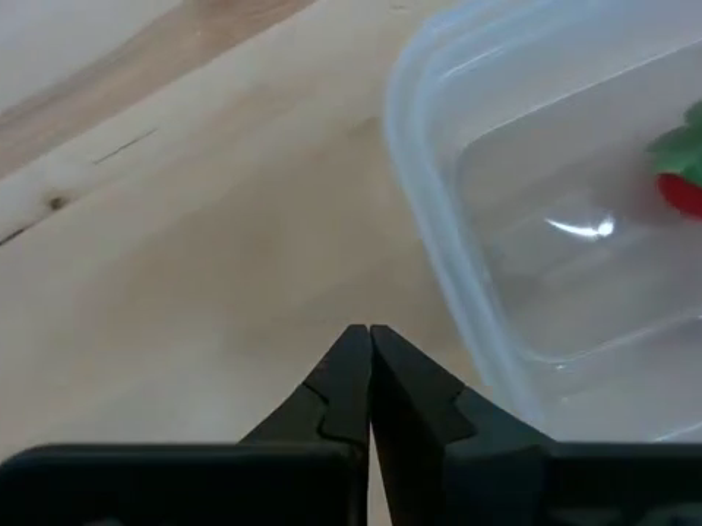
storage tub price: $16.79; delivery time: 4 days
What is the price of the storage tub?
The storage tub costs $16.79.
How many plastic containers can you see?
Just one.
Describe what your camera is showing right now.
A wooden surface fills much of the view, with a clear plastic container on the right holding a red object with a green top, partly cut off by the edge of the picture. The black tips of a gripper come together at the bottom.
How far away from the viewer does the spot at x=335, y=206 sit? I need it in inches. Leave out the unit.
6.3
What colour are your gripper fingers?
Black.
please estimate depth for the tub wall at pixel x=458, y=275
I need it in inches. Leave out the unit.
6.3
